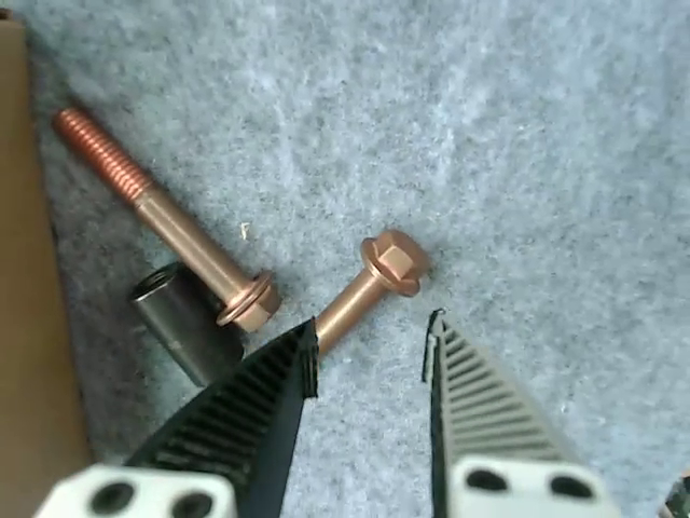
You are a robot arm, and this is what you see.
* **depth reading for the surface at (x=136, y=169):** 13 cm
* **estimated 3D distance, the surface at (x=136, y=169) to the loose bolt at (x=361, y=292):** 7 cm
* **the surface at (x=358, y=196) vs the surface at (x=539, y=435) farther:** the surface at (x=358, y=196)
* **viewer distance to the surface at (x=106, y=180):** 13 cm
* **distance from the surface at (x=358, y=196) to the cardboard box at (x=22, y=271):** 9 cm
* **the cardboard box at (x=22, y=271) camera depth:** 13 cm
